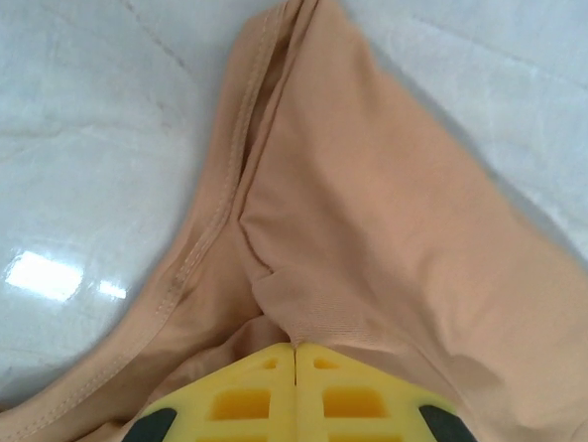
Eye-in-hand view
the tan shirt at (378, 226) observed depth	0.147 m.
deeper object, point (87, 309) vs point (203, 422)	Point (87, 309).
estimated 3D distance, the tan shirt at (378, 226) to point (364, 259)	0.014 m.
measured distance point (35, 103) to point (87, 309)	0.072 m.
